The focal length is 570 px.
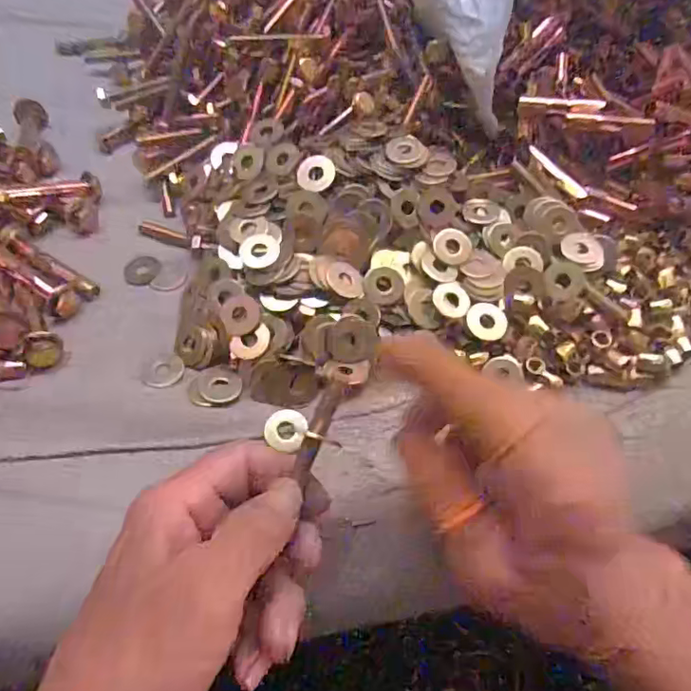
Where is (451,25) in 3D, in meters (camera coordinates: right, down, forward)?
(0.061, -0.186, 0.329)

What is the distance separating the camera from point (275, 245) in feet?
0.968

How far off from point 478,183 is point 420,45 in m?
0.113

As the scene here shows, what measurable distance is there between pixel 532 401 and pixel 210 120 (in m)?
0.262

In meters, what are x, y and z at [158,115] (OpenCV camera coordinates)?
(-0.122, -0.151, 0.371)

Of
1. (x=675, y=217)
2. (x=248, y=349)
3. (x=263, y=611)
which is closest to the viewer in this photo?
(x=263, y=611)

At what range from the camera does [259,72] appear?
0.355 meters

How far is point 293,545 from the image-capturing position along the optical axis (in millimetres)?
215

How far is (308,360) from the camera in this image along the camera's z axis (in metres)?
0.287

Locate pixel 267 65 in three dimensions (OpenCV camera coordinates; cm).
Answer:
(-4.9, -17.5, 35.5)

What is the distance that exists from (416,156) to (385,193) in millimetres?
28

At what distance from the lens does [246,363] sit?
28.7 cm

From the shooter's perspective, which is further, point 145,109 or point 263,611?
point 145,109

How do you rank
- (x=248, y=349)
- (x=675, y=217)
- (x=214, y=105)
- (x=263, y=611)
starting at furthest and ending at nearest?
(x=214, y=105) > (x=675, y=217) > (x=248, y=349) > (x=263, y=611)

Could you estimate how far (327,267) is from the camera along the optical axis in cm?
29.2

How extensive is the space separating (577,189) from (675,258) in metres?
0.069

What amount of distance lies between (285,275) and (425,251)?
0.252 ft

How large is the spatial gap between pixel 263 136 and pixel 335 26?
9.6 centimetres

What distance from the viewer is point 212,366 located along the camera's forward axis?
0.950ft

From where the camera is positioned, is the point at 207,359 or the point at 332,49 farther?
the point at 332,49

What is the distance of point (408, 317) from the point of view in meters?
0.296

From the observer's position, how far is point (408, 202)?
306mm

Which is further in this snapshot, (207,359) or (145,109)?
(145,109)
